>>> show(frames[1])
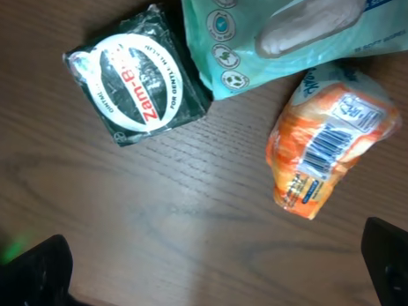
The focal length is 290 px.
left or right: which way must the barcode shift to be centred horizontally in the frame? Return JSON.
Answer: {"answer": "left"}
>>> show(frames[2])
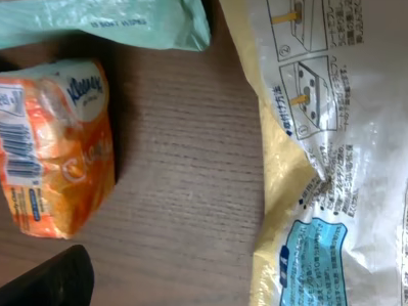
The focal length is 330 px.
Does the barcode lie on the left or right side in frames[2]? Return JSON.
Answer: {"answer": "left"}
